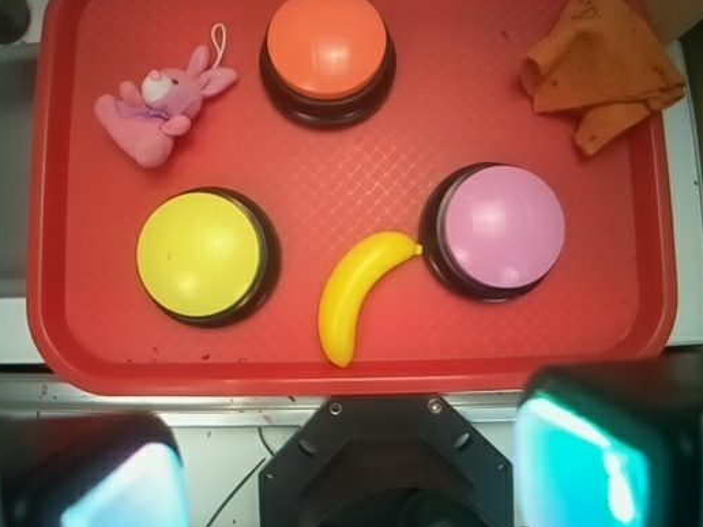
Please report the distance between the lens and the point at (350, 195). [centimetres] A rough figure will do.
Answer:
Roughly 28 centimetres.
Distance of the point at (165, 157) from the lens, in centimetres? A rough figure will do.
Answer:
It's 27 centimetres away.
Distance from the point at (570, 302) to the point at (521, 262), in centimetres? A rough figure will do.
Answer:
Close to 6 centimetres.
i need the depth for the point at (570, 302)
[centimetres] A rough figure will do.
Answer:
28 centimetres.
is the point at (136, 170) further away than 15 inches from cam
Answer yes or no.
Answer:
no
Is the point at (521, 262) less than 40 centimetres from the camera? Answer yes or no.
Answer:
yes
